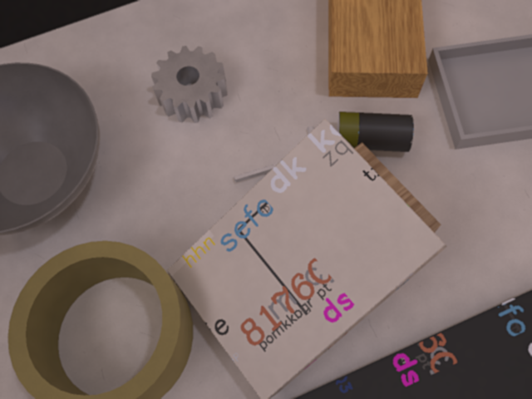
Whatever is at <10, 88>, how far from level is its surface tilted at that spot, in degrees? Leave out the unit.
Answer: 58
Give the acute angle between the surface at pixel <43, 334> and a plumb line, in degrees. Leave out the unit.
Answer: 0
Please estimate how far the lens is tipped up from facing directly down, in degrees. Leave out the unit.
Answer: 22
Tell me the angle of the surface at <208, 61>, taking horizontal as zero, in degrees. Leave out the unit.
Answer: 1
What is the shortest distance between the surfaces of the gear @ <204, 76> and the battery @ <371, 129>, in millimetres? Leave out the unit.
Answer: 85
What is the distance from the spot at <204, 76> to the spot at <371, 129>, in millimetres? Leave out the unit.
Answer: 125
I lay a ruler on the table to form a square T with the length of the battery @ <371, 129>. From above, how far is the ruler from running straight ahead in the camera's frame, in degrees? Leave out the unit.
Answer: 4
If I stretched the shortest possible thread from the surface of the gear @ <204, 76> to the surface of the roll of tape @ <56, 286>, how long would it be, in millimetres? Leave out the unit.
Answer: 110
